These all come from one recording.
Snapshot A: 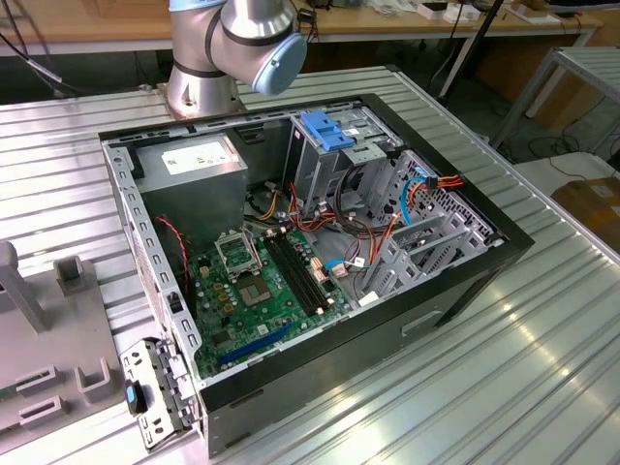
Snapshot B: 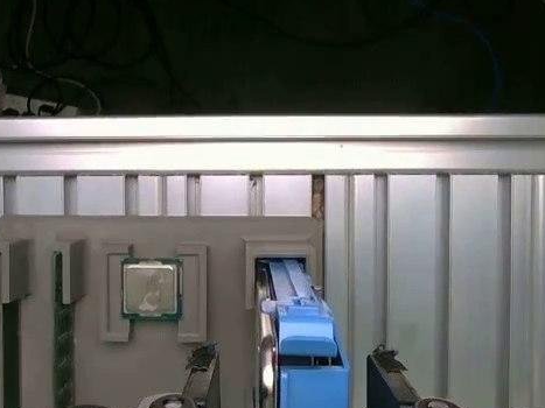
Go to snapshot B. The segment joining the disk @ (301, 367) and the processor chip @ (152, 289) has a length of 155 mm.
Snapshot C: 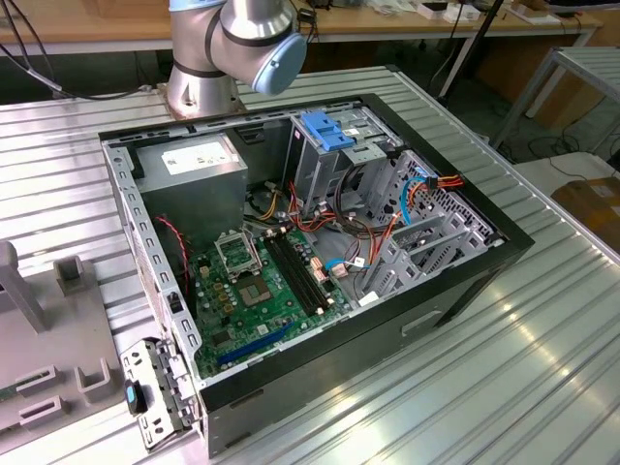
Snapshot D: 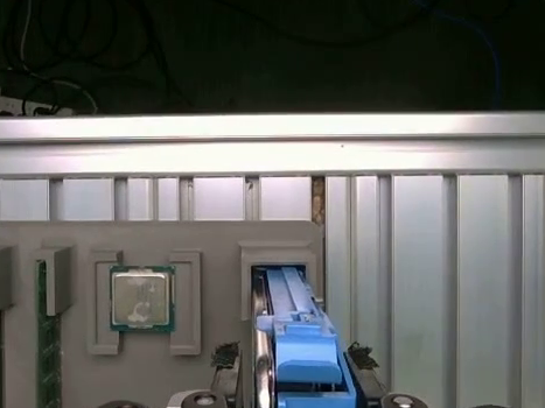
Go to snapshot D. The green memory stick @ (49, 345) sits 253 mm from the camera.
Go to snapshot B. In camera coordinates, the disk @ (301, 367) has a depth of 139 mm.
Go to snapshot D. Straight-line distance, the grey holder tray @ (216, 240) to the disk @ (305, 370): 157 mm.
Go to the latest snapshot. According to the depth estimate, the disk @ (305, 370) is 119 mm from the camera.
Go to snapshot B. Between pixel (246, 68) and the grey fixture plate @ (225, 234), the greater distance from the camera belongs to pixel (246, 68).
